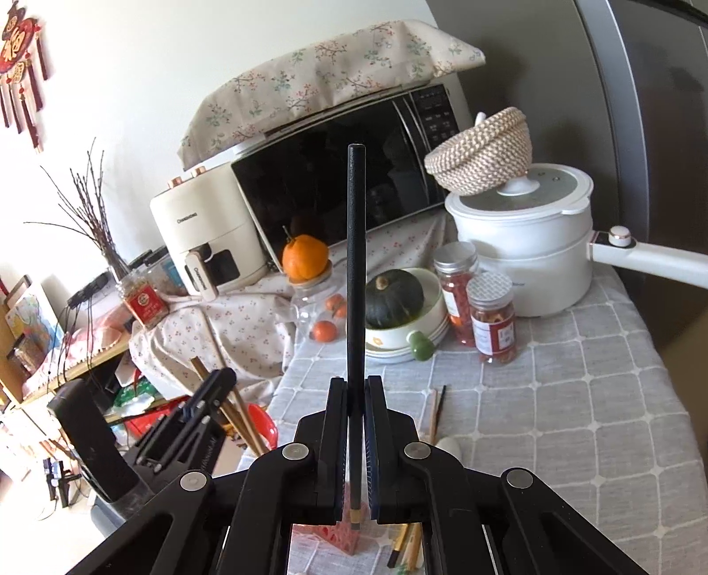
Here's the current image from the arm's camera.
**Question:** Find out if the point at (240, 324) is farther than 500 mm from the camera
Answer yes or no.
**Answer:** Yes

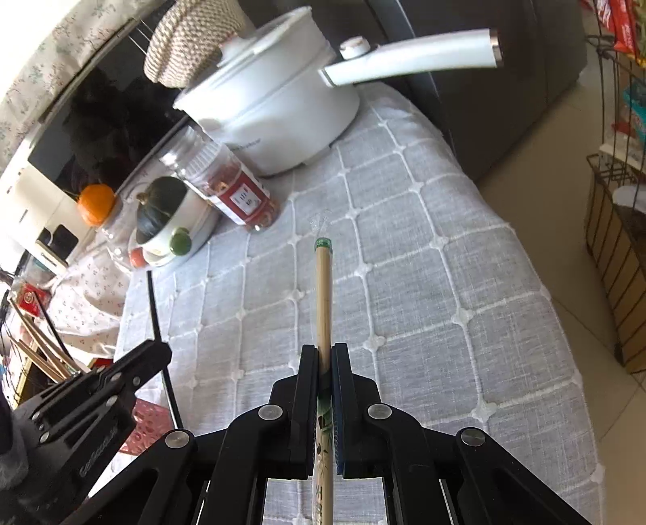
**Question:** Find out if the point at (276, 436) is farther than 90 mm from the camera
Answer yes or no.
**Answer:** No

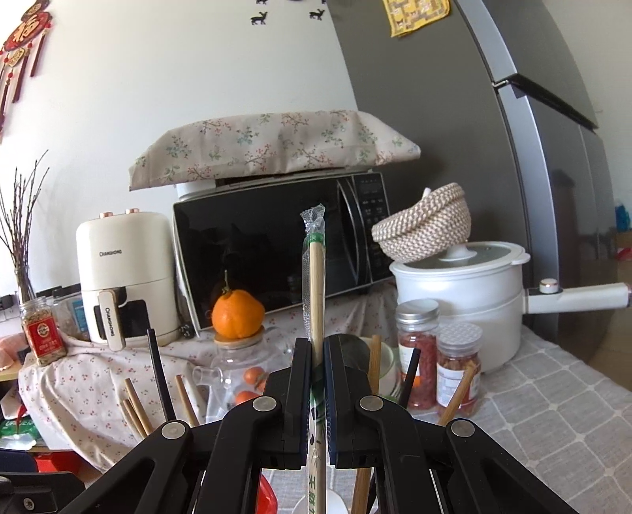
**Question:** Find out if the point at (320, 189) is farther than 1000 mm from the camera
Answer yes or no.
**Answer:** No

